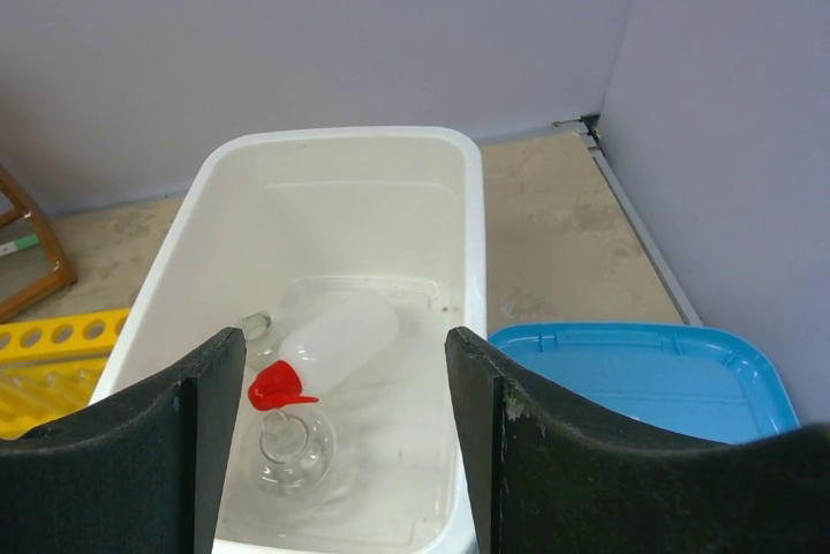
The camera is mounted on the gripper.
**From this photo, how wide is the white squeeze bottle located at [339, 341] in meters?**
0.055 m

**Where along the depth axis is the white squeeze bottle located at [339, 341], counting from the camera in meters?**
0.424 m

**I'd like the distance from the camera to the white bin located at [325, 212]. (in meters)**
0.478 m

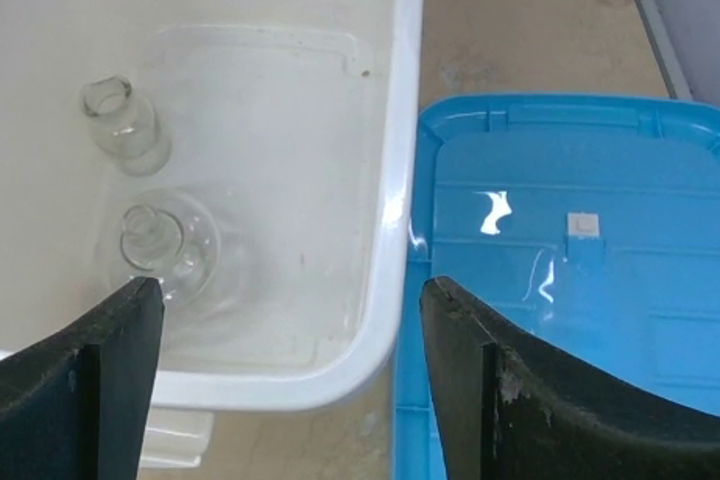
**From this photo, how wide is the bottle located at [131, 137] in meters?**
0.043 m

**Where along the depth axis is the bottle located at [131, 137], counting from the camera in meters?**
0.445 m

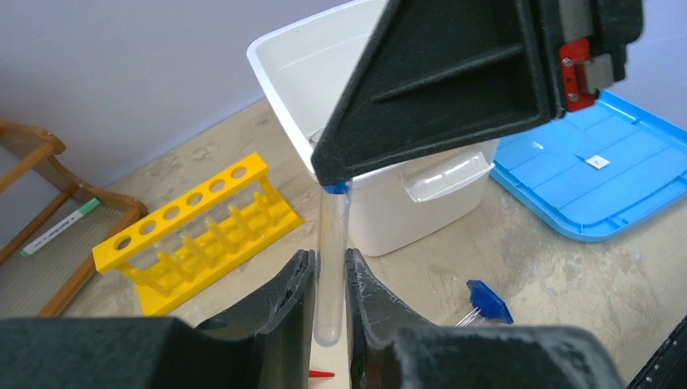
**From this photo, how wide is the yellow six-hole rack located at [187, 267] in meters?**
0.114 m

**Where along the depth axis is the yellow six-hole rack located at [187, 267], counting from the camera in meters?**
0.453 m

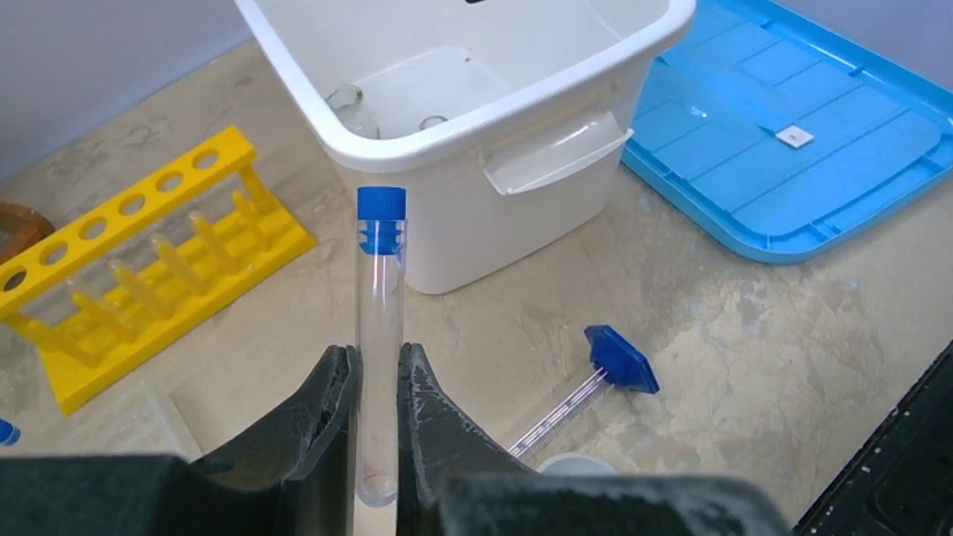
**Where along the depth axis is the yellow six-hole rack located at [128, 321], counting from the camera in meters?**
0.435 m

